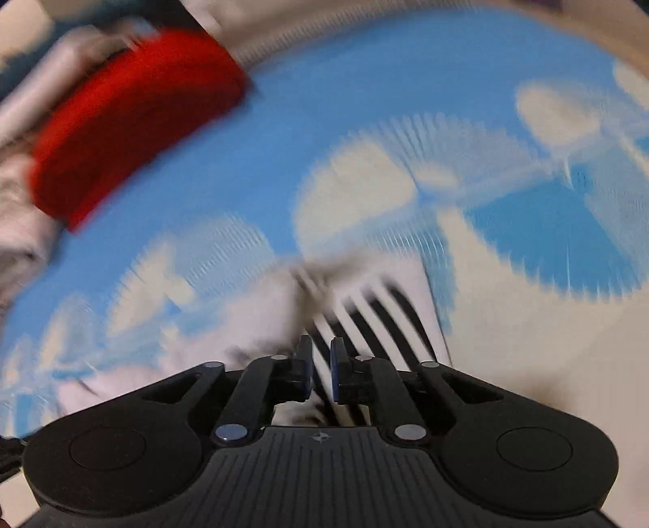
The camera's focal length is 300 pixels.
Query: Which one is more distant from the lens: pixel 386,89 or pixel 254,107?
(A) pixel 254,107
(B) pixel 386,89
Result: A
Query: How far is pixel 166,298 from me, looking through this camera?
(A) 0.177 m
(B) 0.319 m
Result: B
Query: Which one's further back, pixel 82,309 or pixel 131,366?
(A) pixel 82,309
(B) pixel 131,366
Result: A
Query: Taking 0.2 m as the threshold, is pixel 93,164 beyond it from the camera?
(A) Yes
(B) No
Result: A
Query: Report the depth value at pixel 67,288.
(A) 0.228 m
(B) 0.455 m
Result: B
